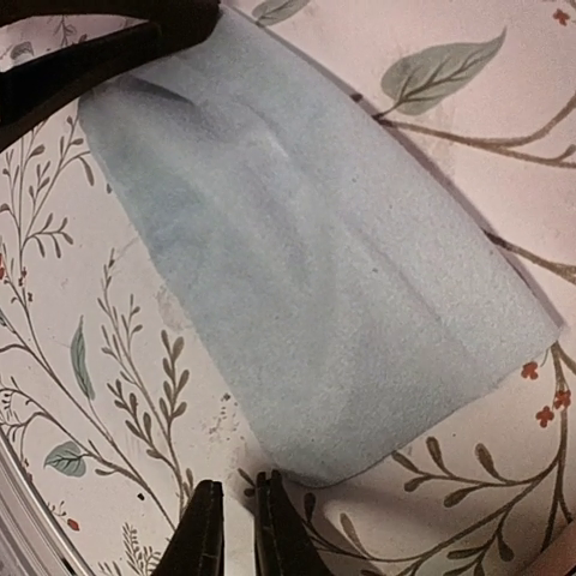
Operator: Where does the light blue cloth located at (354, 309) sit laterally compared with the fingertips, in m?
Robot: Right 0.025 m
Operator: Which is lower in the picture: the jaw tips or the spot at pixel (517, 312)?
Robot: The jaw tips
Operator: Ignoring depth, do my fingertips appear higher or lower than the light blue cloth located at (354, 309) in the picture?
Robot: Lower
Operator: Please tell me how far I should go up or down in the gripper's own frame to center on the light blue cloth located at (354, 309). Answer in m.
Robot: Up 0.047 m
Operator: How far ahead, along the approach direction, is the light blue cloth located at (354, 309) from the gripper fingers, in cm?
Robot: 1.2 cm
